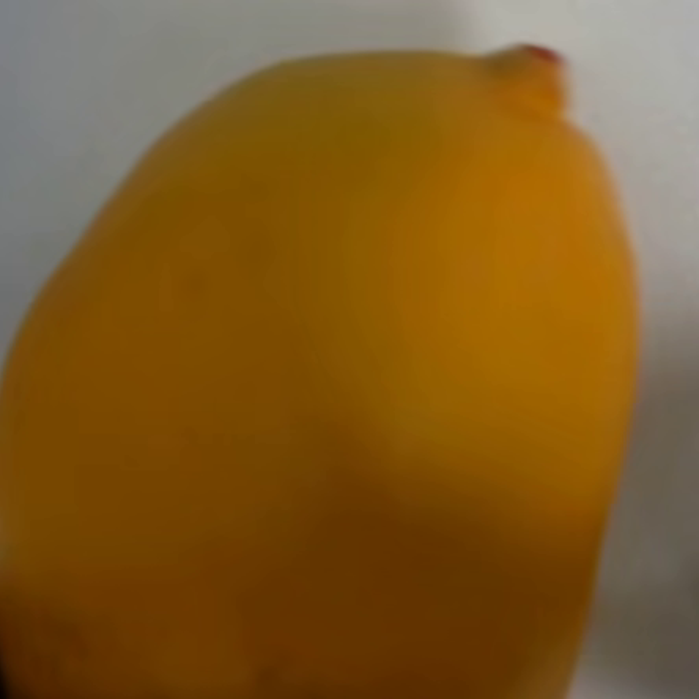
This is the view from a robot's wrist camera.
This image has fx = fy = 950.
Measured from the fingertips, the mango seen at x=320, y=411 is 56 mm away.
